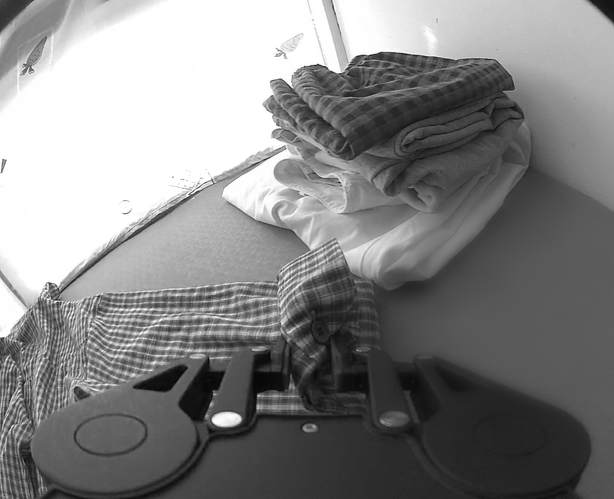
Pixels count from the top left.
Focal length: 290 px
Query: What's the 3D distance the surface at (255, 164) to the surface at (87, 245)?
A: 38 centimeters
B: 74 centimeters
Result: A
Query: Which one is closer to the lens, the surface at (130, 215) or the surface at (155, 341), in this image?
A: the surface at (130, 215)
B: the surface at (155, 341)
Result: B
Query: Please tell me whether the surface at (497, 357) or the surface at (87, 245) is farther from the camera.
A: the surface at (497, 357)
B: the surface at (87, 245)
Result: B
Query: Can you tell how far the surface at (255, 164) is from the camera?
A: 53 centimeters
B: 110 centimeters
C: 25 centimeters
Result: A
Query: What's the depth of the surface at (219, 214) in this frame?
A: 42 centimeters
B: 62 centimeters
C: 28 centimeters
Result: A
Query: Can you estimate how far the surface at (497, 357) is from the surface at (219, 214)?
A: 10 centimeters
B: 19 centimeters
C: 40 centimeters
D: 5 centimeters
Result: C
